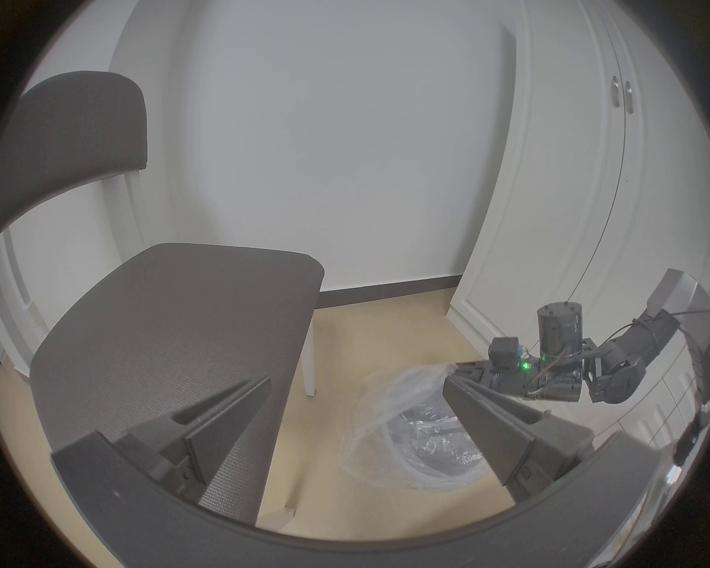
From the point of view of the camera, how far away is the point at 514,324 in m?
0.547

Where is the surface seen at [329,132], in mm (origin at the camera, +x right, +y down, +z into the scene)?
(-76, -455, 476)

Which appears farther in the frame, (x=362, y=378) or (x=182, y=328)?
(x=362, y=378)

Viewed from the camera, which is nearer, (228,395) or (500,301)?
(228,395)

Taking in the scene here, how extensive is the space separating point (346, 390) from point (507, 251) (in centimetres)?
71.3

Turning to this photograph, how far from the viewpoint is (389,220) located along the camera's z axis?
0.724 metres

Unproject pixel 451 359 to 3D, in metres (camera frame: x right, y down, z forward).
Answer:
(0.379, 0.295, 0.670)

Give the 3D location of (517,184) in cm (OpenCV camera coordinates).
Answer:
(54.3, -33.4, 46.8)

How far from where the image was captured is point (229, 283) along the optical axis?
0.667 ft

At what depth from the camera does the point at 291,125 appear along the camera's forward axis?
43.0cm

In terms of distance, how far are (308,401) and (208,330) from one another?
462 millimetres

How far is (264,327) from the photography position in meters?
0.162

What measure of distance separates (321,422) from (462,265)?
42.25 inches

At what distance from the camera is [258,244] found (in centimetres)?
59.1

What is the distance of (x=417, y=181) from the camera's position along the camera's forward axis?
665mm

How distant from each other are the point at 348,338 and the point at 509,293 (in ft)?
2.028

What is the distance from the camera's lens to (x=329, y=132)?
0.478m

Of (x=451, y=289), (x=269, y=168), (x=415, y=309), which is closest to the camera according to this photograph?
(x=269, y=168)

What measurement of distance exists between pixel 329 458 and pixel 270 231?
0.680m

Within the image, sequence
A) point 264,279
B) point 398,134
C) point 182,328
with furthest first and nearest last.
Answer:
1. point 398,134
2. point 264,279
3. point 182,328

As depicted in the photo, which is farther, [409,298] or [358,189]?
[409,298]

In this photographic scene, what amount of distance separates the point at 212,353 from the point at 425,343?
756 millimetres

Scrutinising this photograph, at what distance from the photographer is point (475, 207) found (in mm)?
837
